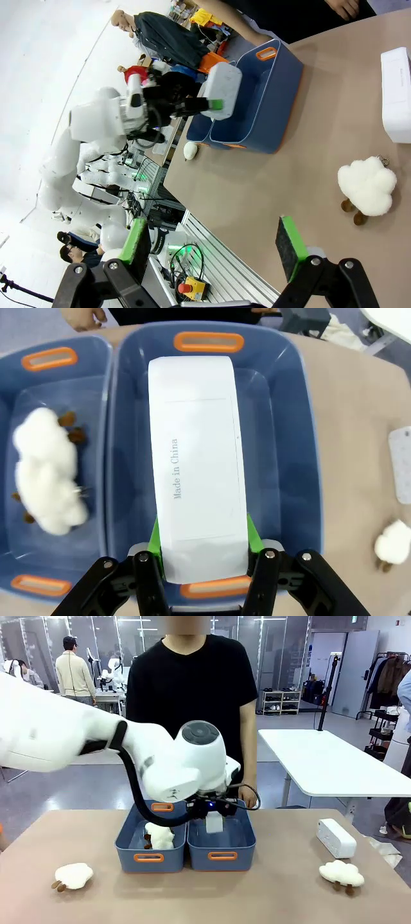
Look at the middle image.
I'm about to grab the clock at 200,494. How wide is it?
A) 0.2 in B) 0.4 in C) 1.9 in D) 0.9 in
C) 1.9 in
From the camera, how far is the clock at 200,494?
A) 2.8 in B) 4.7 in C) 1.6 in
B) 4.7 in
